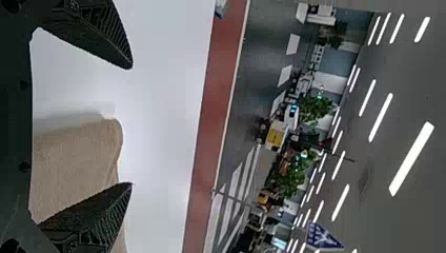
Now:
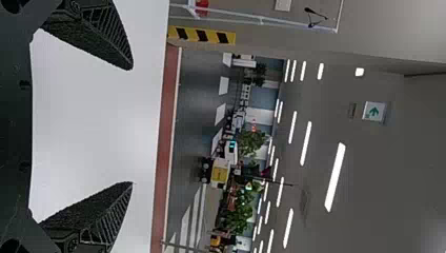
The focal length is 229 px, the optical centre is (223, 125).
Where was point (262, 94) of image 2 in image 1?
[337, 58]
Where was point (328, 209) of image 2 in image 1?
[393, 193]
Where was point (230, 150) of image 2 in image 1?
[291, 114]
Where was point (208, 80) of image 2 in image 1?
[277, 37]
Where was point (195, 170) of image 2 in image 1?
[251, 129]
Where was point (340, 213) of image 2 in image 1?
[406, 200]
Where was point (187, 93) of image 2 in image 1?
[252, 49]
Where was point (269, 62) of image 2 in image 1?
[353, 19]
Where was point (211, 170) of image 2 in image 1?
[268, 131]
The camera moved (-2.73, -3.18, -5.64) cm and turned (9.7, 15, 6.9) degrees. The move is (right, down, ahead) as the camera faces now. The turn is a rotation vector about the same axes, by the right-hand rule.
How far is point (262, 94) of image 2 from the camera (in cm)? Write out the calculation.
Match in image 1: (337, 58)
Lens distortion: small
With the camera's turn undone = (337, 58) rotated by (-9.7, -15, -6.9) degrees = (261, 94)
Disparity in x = 261 - 262 = -1 px, too small to triangulate
Depth by eye ≈ 1406.6 cm
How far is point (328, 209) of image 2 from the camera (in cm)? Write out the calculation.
Match in image 1: (393, 193)
Lens distortion: small
With the camera's turn undone = (393, 193) rotated by (-9.7, -15, -6.9) degrees = (328, 208)
Disparity in y = 208 - 209 = -1 px, too small to triangulate
Depth by eye ≈ 408.6 cm
